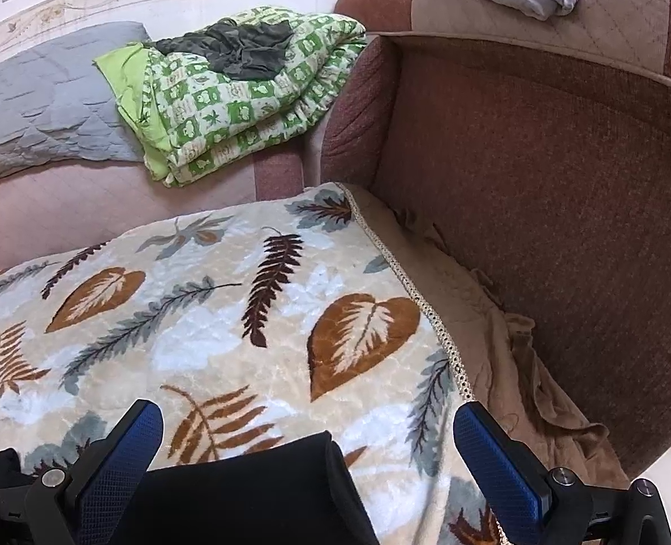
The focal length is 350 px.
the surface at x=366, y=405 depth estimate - 11.6 in
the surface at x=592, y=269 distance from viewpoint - 11.5 in
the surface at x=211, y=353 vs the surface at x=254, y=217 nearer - the surface at x=211, y=353
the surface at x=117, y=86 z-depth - 18.8 in
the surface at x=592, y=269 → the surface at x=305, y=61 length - 21.4 in
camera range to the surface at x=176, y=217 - 23.6 in
